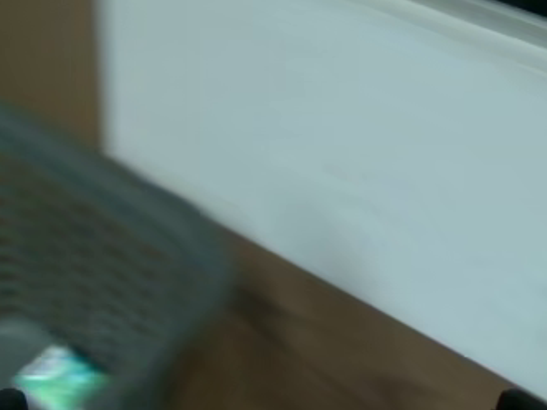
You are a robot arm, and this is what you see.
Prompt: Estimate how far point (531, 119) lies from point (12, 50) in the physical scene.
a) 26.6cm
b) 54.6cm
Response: b) 54.6cm

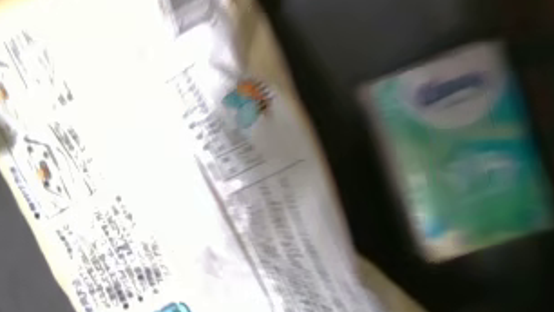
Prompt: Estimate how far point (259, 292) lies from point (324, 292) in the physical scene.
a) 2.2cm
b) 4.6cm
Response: a) 2.2cm

